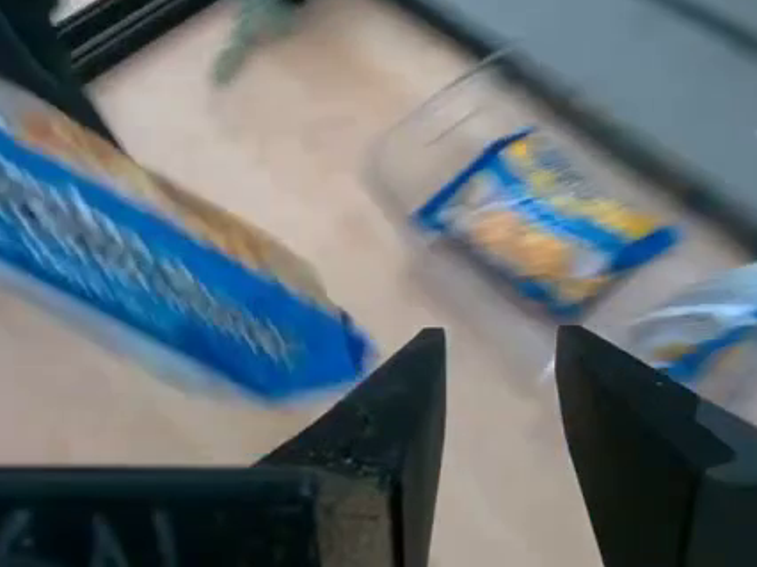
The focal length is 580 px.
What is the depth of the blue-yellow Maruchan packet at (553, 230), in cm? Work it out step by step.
True size ≈ 13.3 cm
Edges: (466, 169), (617, 276)
Size in pixels = √((617 - 466)² + (276 - 169)²) = 185 px
Depth = focal length × true size / size in pixels = 580 × 13.3 / 185 = 41.7 cm
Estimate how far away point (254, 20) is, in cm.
55.3
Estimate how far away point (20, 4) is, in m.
0.183
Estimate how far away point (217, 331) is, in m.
0.165
